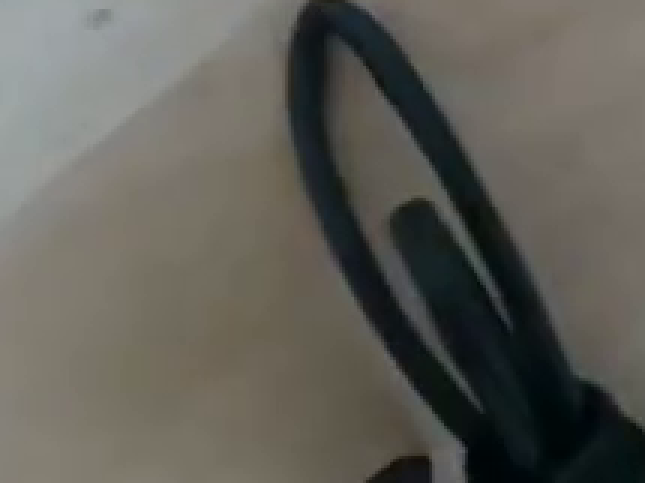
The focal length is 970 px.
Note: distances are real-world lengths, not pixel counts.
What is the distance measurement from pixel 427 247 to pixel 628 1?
1.24 inches

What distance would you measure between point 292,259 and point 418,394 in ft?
0.06

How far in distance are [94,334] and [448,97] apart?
0.04 metres

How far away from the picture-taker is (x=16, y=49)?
9.2 cm

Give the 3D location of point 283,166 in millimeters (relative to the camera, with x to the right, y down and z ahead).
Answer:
(-3, -7, 95)

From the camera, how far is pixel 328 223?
93 mm

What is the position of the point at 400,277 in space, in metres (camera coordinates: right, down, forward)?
(0.008, 0.004, 0.096)

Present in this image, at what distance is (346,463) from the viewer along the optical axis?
0.337 feet

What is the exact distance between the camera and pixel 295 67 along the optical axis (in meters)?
0.09

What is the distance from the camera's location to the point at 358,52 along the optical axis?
0.09 metres

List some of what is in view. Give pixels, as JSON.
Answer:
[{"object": "small black bundled cable", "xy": [535, 475]}]

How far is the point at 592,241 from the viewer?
0.10 meters

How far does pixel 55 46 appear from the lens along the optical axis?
0.09m

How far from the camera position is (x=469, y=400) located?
88 millimetres

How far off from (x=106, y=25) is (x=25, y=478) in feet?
0.15
